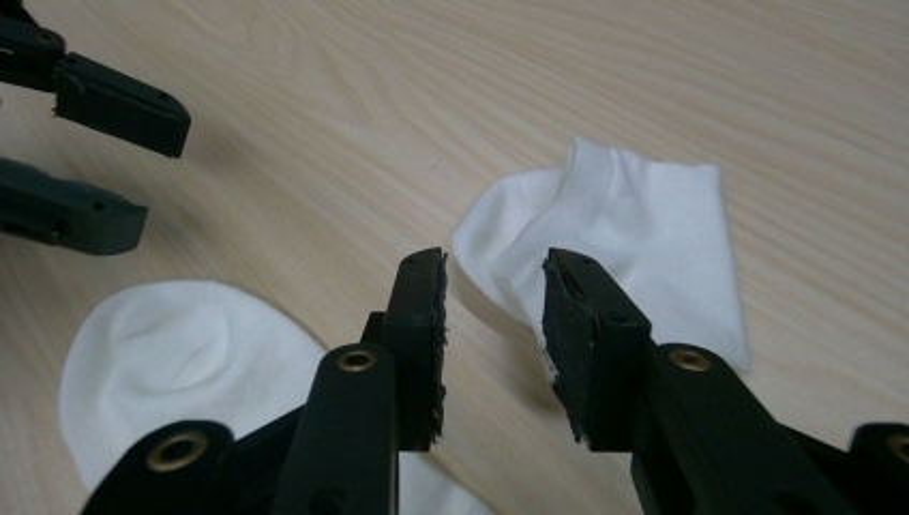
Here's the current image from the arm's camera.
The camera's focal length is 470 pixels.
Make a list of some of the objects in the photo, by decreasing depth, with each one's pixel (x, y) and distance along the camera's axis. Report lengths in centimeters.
white sock: [151, 357], 16.6 cm
white sock: [659, 230], 16.4 cm

